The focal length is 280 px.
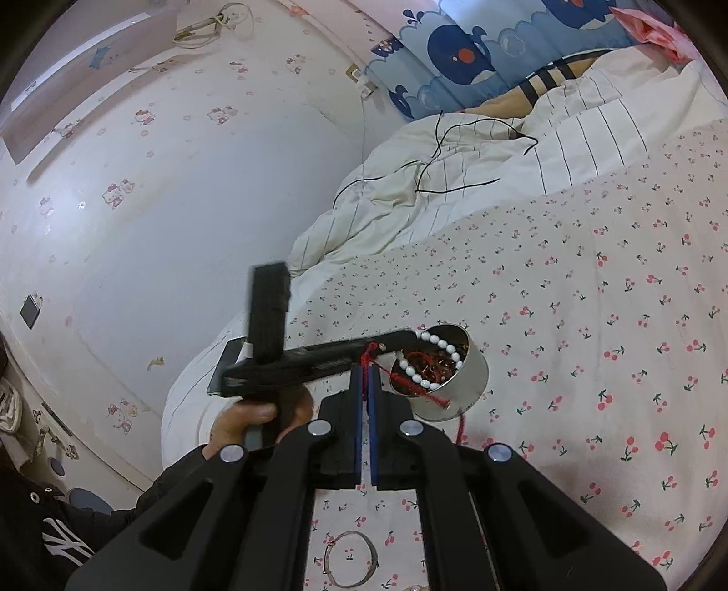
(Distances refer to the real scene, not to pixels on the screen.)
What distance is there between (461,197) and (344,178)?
1.945 ft

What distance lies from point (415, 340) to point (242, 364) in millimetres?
162

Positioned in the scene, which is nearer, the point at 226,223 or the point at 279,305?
the point at 279,305

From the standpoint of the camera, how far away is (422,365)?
0.298 m

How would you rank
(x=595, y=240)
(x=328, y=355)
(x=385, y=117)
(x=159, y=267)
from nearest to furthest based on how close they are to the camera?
(x=328, y=355) → (x=595, y=240) → (x=159, y=267) → (x=385, y=117)

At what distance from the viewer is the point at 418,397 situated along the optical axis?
24.8cm

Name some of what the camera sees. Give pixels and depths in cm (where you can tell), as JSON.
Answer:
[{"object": "open metal tin", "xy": [460, 387], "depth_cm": 24.1}, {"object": "cherry-print bed", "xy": [614, 318]}, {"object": "red cord", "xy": [428, 393]}, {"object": "thin metal bangle", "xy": [351, 564]}]

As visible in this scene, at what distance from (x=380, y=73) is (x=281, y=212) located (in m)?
0.631

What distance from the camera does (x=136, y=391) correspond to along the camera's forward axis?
62.2cm

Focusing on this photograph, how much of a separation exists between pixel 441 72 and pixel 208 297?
1061mm

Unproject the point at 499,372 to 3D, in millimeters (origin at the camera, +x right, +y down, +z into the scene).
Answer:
(135, 68, 254)

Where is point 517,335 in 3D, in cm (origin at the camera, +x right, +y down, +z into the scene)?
(16.0, 3.2, 26.6)

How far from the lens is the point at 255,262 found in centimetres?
86.6

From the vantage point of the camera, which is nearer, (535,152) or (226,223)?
(535,152)

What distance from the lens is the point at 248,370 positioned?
196mm

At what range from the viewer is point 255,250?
0.869 m

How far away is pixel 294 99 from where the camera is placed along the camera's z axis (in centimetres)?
100.1

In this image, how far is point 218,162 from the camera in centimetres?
82.5
